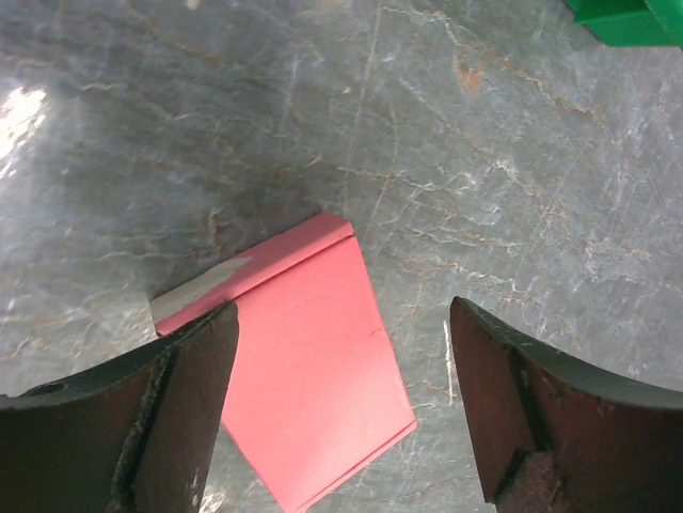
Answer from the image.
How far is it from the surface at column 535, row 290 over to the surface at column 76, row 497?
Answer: 278 millimetres
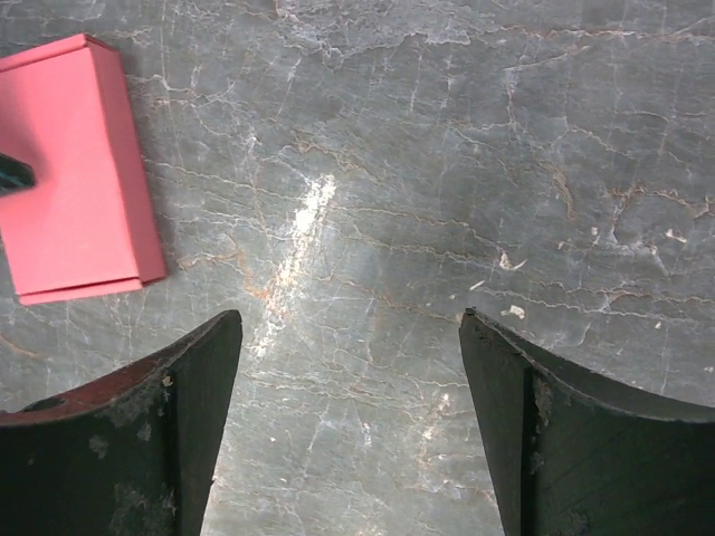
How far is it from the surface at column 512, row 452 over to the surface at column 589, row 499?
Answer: 32 millimetres
